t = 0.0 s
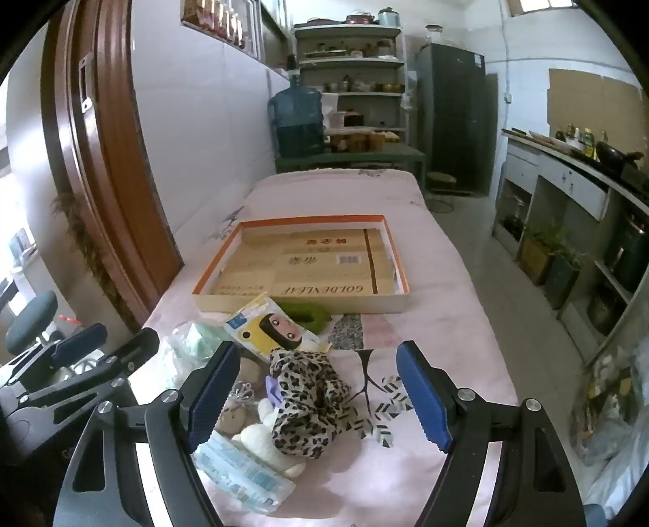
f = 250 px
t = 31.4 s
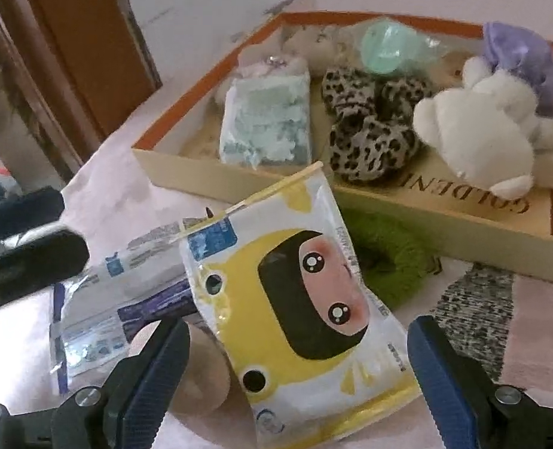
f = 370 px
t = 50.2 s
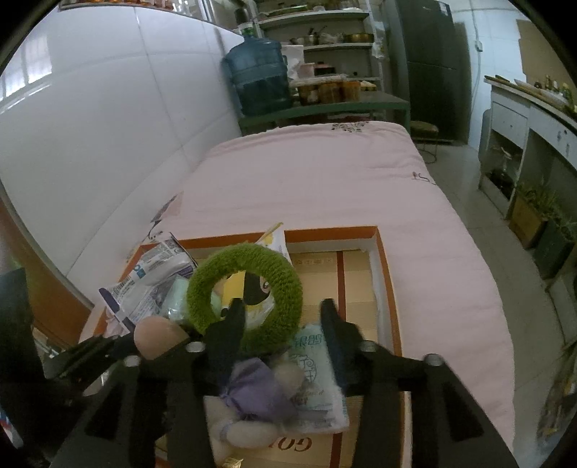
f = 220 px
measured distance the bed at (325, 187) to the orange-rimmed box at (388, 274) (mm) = 195
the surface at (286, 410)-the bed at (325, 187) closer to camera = surface at (286, 410)
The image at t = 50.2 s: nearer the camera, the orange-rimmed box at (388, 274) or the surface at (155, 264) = orange-rimmed box at (388, 274)
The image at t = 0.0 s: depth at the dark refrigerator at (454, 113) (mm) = 1631
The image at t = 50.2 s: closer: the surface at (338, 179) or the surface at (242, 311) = surface at (242, 311)
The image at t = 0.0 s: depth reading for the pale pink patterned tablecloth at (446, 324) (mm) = 290
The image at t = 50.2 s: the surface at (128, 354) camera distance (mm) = 129
